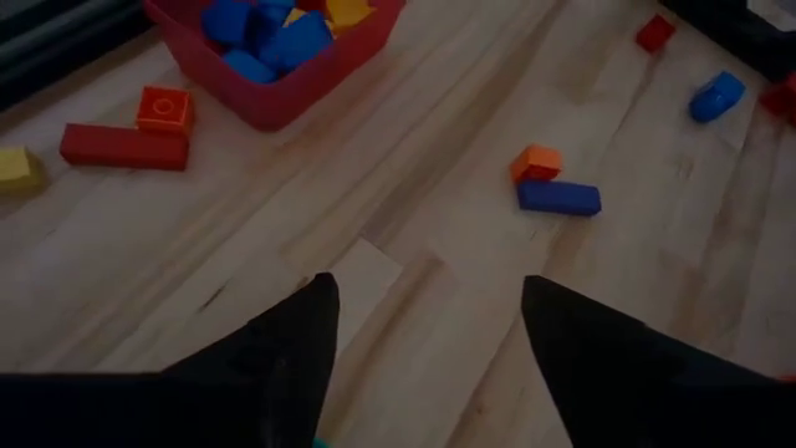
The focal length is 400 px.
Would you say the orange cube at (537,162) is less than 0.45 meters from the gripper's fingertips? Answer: yes
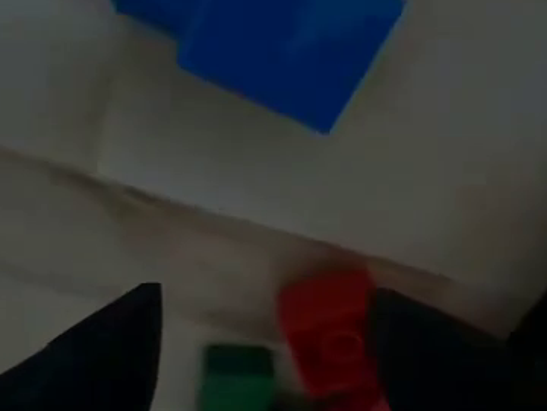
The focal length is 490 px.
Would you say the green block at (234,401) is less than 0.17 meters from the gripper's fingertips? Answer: yes
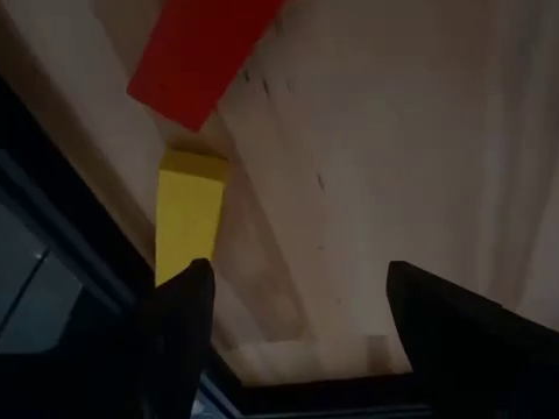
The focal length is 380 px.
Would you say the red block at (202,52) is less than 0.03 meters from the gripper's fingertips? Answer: no
